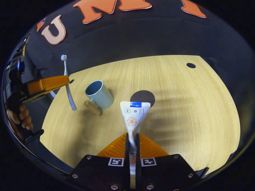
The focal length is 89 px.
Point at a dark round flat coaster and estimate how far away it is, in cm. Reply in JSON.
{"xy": [143, 96], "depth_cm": 31.8}
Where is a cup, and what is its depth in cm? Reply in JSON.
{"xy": [99, 94], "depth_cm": 27.5}
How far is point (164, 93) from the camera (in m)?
0.303
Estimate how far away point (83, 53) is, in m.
0.473
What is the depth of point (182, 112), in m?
0.242
